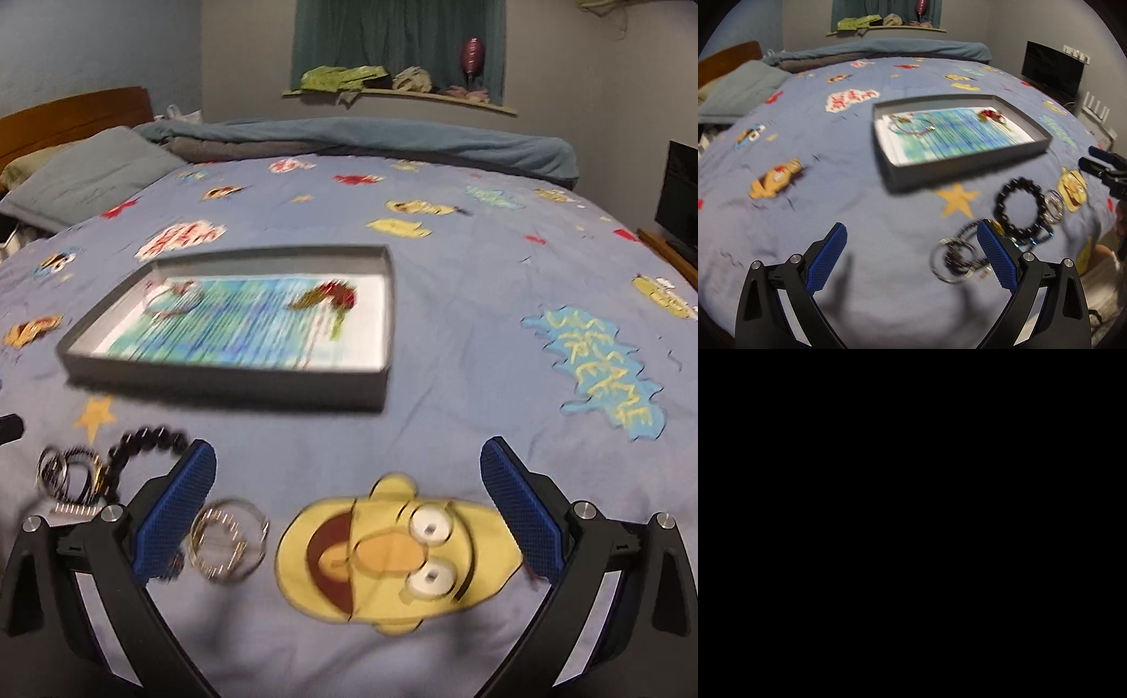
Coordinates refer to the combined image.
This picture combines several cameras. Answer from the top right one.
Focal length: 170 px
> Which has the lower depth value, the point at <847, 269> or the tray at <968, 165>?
The point at <847, 269>
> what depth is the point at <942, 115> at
313 mm
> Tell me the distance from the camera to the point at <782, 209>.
149 mm
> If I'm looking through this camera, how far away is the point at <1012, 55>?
1342 mm
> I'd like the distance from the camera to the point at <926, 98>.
304 mm
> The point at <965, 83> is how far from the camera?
504 mm
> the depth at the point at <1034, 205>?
176 mm
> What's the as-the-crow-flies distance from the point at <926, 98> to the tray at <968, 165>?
191 mm
